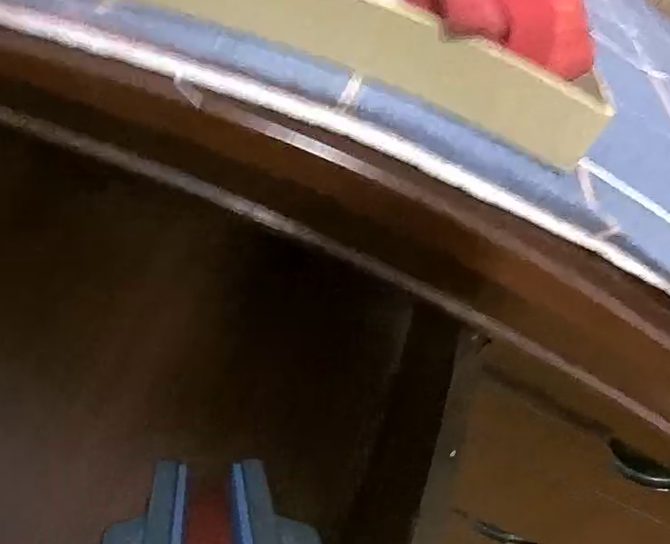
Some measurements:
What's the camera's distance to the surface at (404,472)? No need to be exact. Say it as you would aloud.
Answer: nine inches
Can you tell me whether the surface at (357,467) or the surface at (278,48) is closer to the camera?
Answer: the surface at (278,48)
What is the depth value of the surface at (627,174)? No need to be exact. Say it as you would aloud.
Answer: eight inches
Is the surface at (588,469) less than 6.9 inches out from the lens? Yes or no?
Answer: no
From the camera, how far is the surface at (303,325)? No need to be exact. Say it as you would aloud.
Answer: twelve inches
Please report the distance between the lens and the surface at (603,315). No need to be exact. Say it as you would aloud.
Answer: seven inches
